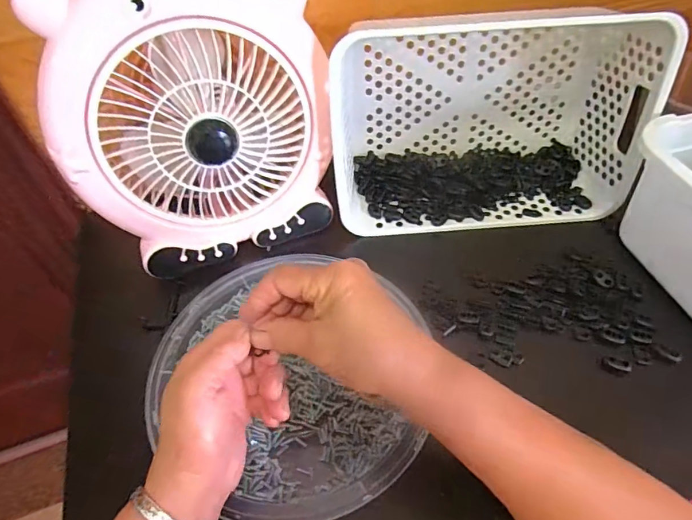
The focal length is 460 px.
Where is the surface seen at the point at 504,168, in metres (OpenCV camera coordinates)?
(0.188, -0.109, 0.545)

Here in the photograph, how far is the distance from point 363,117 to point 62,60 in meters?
0.294

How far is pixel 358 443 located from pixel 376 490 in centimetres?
3.8

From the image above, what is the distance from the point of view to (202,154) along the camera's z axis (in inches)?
15.98

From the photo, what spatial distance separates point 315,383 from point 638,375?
0.889ft

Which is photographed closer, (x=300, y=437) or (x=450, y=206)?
(x=300, y=437)

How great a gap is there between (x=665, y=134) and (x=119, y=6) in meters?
0.459

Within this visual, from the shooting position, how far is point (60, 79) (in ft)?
1.130

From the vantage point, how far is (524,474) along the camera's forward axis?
0.832 ft

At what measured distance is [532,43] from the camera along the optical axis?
1.598 feet

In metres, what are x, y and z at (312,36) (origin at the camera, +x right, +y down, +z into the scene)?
(-0.028, -0.189, 0.395)

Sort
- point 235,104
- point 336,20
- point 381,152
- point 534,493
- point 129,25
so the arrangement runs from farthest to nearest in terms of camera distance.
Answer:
1. point 381,152
2. point 336,20
3. point 235,104
4. point 129,25
5. point 534,493

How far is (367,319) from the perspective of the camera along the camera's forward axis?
0.900 feet

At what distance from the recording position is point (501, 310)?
0.424m

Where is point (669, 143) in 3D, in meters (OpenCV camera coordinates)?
(0.293, -0.106, 0.412)

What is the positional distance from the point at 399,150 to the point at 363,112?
0.067 meters

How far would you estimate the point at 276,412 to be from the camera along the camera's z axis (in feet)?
1.060

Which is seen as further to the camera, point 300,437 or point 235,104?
point 235,104

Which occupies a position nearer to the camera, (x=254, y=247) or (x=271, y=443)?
(x=271, y=443)

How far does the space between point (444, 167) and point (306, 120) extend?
192 mm

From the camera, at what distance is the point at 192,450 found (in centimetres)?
27.5

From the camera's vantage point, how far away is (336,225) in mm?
507

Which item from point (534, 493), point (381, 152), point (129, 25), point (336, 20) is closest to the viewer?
point (534, 493)
